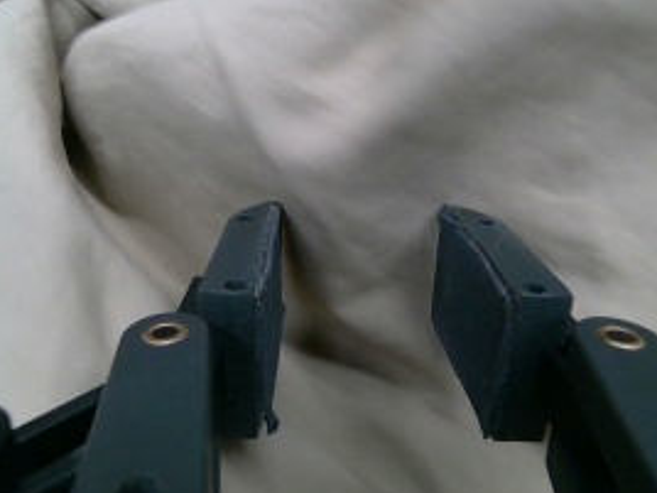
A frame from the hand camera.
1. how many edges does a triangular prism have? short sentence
A triangular prism has nine edges.
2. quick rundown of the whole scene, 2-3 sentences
An open gripper with two dark fingers reaches in from the bottom of the frame. Behind and below it is crumpled beige cloth with soft folds and shadows. Nothing is held between the fingers.
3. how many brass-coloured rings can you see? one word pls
Two
4. 30cm: is the surface at (643, 285) farther than that from the camera?
no
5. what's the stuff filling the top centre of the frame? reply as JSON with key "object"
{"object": "crumpled beige fabric"}
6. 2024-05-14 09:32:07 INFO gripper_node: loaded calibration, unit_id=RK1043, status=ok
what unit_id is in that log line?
The unit_id is RK1043.
7. How far does the surface at (101, 89) lie from the point of view of this shot (cm)? Number only.
15.9
